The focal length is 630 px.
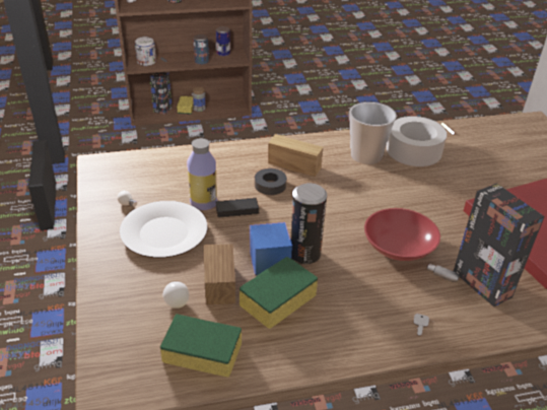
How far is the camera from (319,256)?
1051mm

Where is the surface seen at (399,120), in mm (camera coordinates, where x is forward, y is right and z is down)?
(1339, 263, -177)

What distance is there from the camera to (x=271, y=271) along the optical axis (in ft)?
3.212

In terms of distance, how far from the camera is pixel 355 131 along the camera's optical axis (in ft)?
4.109

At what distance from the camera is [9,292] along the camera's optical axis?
219.1 centimetres

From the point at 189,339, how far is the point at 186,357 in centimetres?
2.6

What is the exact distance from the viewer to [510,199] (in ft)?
3.052

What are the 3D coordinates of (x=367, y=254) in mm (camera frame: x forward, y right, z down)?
(1077, 161, 84)

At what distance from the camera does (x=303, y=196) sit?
3.207 feet

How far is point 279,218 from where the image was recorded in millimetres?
1146

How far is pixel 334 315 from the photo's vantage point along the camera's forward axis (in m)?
0.964

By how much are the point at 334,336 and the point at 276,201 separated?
33.6 centimetres

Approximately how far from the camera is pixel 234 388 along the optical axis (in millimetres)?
852

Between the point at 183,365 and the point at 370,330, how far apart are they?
0.929ft

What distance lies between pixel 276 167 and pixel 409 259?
0.362m

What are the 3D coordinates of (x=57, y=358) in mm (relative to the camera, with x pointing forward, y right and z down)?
(1972, -682, 485)
